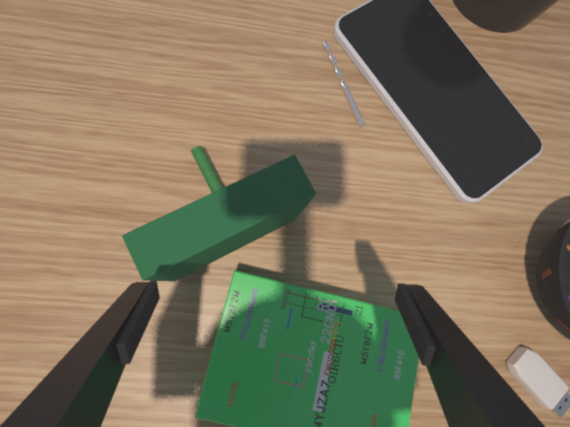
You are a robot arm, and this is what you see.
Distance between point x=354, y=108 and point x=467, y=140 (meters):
0.08
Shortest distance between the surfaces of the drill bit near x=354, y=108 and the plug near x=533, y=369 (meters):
0.17
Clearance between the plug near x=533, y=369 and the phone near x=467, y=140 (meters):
0.09
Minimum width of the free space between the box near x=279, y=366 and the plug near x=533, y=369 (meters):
0.07
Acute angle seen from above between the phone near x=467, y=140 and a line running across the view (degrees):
55
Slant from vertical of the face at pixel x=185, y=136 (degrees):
90
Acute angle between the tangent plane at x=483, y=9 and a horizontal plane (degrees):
85
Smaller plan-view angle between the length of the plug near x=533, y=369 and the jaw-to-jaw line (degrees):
48
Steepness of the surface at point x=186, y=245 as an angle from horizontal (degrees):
0
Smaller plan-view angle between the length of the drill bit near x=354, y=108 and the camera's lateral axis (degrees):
68
